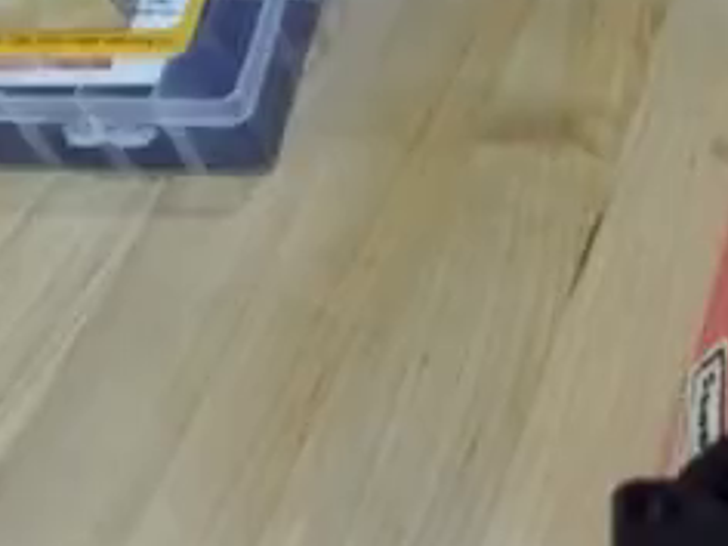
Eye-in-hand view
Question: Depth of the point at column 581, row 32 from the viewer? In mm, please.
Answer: 376

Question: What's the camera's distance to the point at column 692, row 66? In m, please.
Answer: 0.36

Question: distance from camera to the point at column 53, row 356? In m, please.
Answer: 0.36

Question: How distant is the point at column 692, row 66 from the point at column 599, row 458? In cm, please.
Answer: 14

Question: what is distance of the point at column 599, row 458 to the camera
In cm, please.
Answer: 29

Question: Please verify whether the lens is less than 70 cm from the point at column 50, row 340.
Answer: yes

